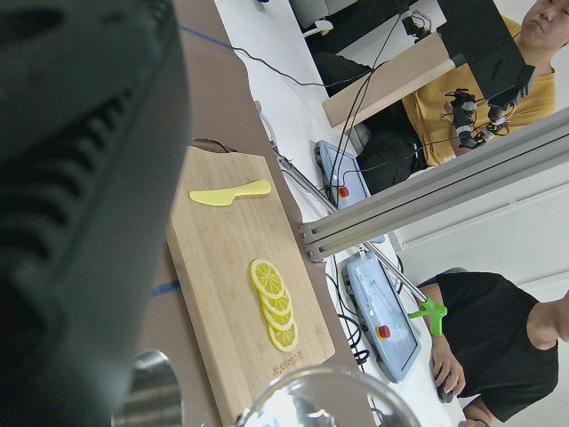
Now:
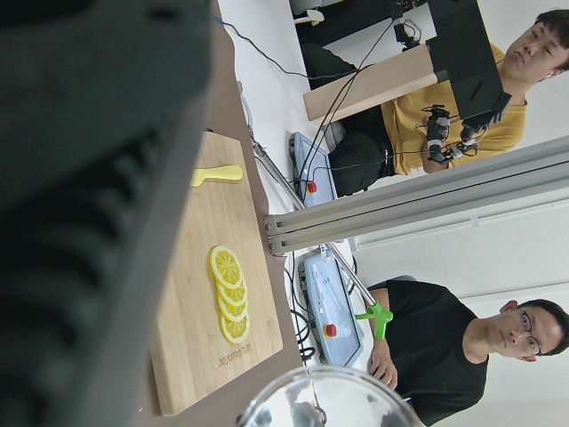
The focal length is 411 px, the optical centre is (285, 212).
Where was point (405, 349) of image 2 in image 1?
[467, 343]
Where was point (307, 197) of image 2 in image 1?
[340, 202]
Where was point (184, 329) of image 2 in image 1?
[234, 342]
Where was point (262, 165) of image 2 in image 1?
[291, 176]
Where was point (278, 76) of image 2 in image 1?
[295, 89]
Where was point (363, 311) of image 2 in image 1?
[415, 309]
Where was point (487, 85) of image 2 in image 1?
[508, 61]
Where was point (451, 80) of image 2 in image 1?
[469, 62]
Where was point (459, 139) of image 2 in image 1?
[487, 120]
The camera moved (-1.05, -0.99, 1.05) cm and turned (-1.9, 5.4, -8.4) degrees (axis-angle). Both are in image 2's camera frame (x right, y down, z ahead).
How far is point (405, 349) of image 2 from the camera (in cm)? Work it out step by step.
Match in image 1: (467, 343)
Lens distortion: small
With the camera's turn undone = (467, 343) rotated by (1.9, -5.4, 8.4) degrees = (402, 345)
Parallax in y = 345 − 349 = -4 px, too small to triangulate
Depth by eye ≈ 145.9 cm
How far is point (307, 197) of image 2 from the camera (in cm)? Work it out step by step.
Match in image 1: (340, 202)
Lens distortion: small
With the camera's turn undone = (340, 202) rotated by (1.9, -5.4, 8.4) degrees = (303, 194)
Parallax in x = 303 − 307 = -4 px, too small to triangulate
Depth by eye ≈ 107.1 cm
